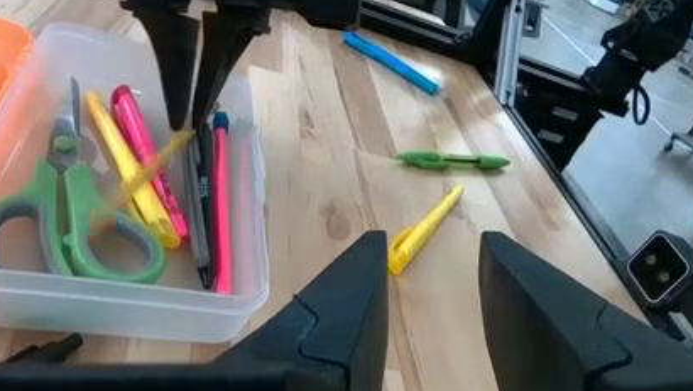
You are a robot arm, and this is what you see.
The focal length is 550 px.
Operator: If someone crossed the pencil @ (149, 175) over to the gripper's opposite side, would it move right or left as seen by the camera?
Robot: Right
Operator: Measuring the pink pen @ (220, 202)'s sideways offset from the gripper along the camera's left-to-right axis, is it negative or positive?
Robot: Negative
